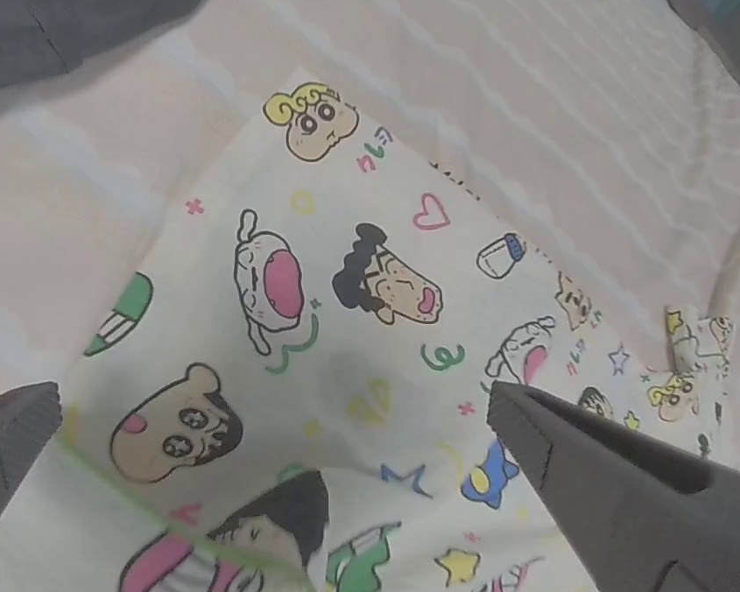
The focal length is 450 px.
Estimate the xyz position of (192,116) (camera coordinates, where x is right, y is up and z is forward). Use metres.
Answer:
(-0.083, 0.082, 0.190)

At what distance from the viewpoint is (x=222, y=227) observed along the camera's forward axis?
184 millimetres

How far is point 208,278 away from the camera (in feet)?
0.585

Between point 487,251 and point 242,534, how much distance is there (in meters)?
0.192

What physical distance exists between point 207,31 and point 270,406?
19.1 cm

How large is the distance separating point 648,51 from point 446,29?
518 mm

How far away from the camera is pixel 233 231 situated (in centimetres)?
18.7

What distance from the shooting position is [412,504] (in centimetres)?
20.0

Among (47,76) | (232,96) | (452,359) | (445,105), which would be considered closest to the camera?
(47,76)

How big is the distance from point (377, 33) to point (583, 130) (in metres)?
0.232

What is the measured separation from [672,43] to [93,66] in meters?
0.966

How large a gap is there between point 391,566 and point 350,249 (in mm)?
142

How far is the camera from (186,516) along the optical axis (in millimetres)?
138

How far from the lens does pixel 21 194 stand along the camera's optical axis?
144 millimetres

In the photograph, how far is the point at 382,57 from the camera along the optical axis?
0.270 metres

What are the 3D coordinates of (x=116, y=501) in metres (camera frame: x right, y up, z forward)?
(-0.074, -0.068, 0.127)

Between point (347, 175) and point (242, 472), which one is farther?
point (347, 175)

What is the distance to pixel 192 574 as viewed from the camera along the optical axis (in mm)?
124

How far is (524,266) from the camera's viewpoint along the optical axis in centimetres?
27.7

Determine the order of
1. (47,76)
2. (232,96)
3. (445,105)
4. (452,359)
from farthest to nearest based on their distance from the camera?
1. (445,105)
2. (452,359)
3. (232,96)
4. (47,76)

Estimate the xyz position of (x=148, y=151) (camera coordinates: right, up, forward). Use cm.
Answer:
(-9.7, 6.0, 17.6)

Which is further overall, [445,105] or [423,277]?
[445,105]
